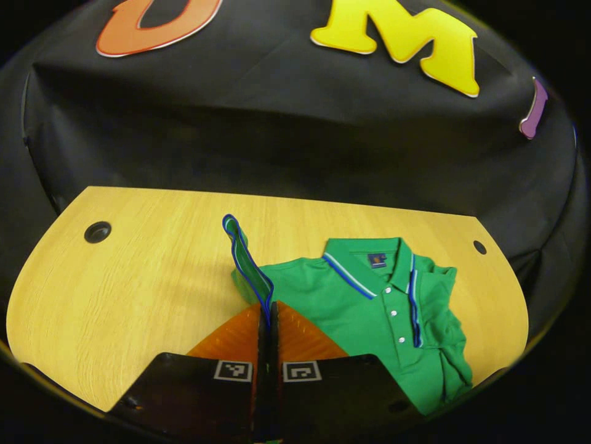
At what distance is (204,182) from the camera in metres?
0.327

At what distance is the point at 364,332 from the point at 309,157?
1.015 ft

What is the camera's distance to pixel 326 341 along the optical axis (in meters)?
0.089

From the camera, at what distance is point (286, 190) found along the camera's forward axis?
37.4 centimetres

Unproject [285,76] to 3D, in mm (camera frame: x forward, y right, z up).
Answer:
(204, -4, 229)

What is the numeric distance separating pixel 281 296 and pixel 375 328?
133 mm

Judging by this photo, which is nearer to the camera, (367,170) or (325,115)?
(325,115)

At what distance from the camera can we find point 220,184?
336 mm

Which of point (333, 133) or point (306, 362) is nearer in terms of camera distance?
point (306, 362)

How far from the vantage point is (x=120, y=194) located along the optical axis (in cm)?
27.7

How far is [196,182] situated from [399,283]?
395mm

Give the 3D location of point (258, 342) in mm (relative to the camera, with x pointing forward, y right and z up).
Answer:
(86, -17, -73)

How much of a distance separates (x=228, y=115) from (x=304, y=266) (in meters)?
0.273

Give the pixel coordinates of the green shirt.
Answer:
[369, 308]

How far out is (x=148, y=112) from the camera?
19.6 cm

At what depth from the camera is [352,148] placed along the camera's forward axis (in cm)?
31.9

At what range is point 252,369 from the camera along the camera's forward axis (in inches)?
2.25

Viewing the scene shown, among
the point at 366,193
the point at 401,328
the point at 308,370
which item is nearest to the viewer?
the point at 308,370
